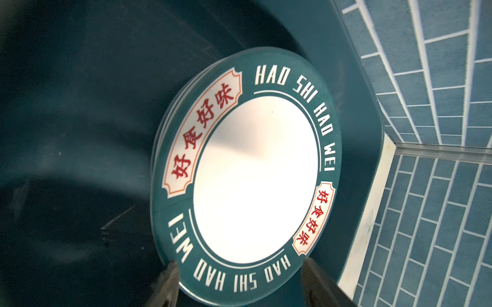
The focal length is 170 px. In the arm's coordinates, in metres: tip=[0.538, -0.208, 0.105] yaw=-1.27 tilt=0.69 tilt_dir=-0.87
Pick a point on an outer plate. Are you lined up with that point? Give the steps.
Outer plate: at (223, 283)
Going straight down, the gripper lands at: (209, 238)
Gap right in the image ≈ 0.007 m
Gap up in the image ≈ -0.032 m
Image right, in the arm's axes = (cos(yaw), sin(yaw)) = (cos(-1.27), sin(-1.27)) = (0.296, -0.955)
Image up, in the arm's axes = (-sin(yaw), cos(yaw)) = (0.955, 0.296)
Move = gap right · image right + gap up · image up = 0.007 · (0.296, -0.955) + (-0.032) · (0.955, 0.296) = (-0.028, -0.016) m
Goal = tip + move = (0.538, -0.208) + (-0.028, -0.016) = (0.510, -0.224) m
Distance to move = √((-0.028)² + (-0.016)²) = 0.032 m
Lined up (within 0.02 m)? 0.032 ≥ 0.02, so no
